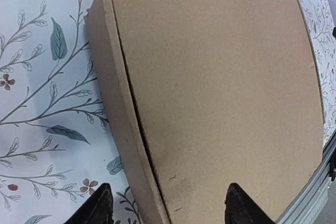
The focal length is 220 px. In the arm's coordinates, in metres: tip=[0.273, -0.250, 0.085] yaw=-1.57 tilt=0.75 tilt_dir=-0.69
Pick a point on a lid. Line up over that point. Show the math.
Lid: at (215, 80)
Where the gripper would land: (145, 180)
Offset right in the image ≈ 0.049 m
Offset up in the image ≈ 0.060 m
Image right, in the arm's axes = (cos(yaw), sin(yaw)) = (cos(-1.57), sin(-1.57)) = (0.001, -1.000)
Image up, in the arm's axes = (-sin(yaw), cos(yaw)) = (1.000, 0.001)
Move = offset right × image right + offset up × image up = 0.049 × (0.001, -1.000) + 0.060 × (1.000, 0.001) = (0.060, -0.049) m
New position = tip + move = (0.273, -0.250) + (0.060, -0.049) = (0.333, -0.299) m
Length of the move = √(0.060² + (-0.049)²) = 0.077 m
Lined up before moving (within 0.02 m)? 0.077 ≥ 0.02, so no
